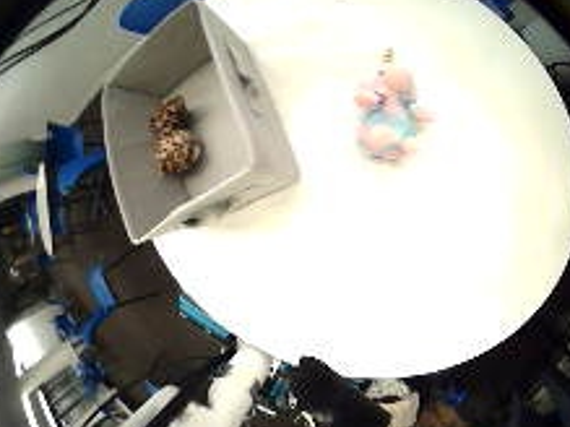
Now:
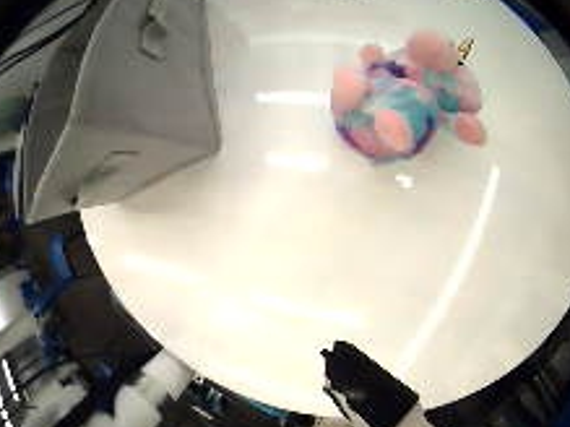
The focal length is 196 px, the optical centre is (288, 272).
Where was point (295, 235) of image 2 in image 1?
[360, 232]
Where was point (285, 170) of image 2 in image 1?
[348, 190]
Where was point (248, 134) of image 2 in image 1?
[318, 167]
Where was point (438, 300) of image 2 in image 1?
[460, 263]
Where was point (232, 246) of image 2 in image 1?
[315, 246]
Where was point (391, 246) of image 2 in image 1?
[423, 230]
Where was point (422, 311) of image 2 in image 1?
[451, 272]
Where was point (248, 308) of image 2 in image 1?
[328, 291]
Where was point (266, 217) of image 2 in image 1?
[339, 223]
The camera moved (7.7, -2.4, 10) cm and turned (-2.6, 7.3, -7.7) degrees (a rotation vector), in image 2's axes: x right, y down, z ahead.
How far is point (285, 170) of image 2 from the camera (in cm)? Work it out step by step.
In image 1: (348, 190)
Lens distortion: too large to triangulate
Depth ≈ 18.6 cm
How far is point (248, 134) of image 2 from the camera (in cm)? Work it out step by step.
In image 1: (318, 167)
Lens distortion: too large to triangulate
Depth ≈ 18.0 cm
